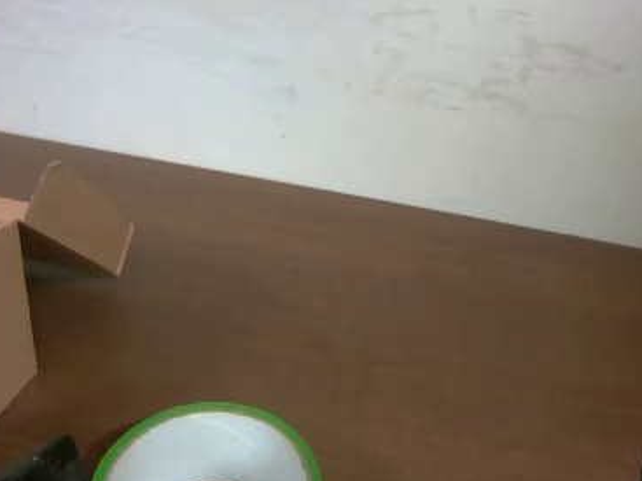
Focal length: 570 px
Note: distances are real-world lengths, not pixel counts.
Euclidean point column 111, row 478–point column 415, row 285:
0.305 m.
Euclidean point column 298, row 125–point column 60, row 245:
0.315 m.
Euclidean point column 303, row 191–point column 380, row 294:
0.194 m.
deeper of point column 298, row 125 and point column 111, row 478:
Point column 298, row 125.
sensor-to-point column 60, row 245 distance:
0.338 m.
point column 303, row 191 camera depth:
0.611 m.
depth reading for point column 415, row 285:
0.475 m.
